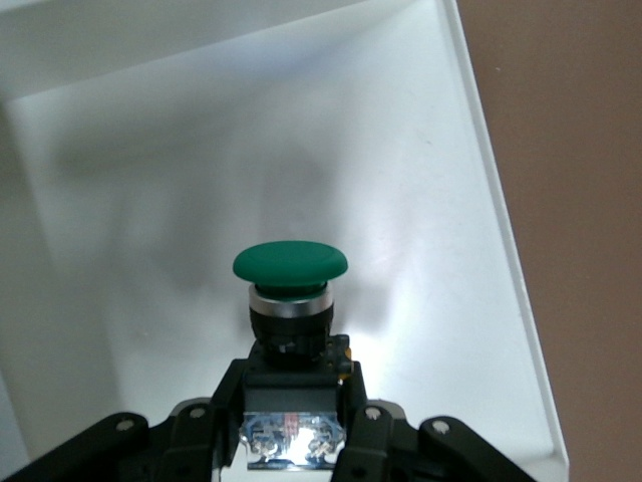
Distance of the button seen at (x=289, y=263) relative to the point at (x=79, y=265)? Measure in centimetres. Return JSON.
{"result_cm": 13.6}

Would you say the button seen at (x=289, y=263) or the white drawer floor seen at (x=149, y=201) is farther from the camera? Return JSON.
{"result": "white drawer floor"}

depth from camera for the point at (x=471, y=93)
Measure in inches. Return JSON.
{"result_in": 7.8}

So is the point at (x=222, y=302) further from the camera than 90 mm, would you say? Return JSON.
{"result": true}

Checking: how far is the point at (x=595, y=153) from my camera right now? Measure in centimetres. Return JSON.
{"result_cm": 21.9}

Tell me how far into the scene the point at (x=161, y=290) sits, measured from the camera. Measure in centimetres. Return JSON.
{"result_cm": 20.3}

